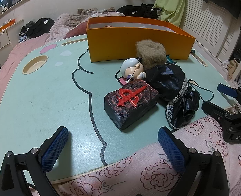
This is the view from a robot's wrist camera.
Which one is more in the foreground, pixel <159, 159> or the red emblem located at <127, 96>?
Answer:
pixel <159, 159>
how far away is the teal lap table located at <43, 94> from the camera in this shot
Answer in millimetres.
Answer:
140mm
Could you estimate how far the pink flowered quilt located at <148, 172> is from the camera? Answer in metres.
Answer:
0.08m
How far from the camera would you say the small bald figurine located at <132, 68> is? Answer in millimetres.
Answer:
142mm
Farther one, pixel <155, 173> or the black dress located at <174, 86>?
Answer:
the black dress located at <174, 86>
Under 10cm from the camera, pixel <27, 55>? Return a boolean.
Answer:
false
